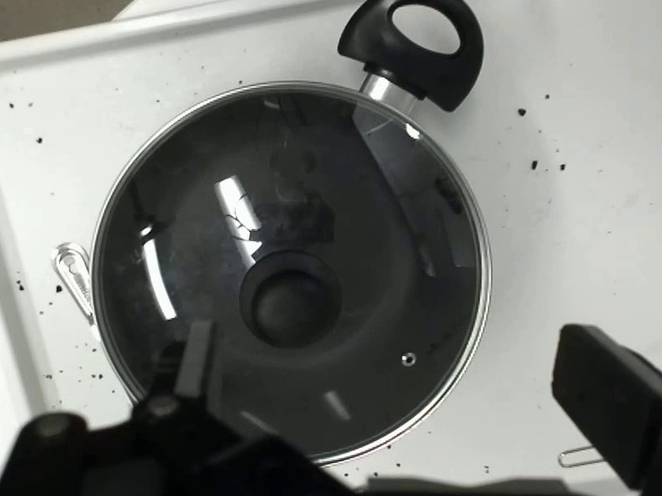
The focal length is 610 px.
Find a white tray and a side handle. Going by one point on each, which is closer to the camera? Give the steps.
White tray: at (644, 166), depth ≈ 47.0 cm
Side handle: at (453, 65), depth ≈ 34.3 cm
Comparison: 34.3 < 47.0
Answer: side handle
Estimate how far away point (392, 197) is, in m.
0.43
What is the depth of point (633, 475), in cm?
12.9
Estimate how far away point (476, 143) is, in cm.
46.7
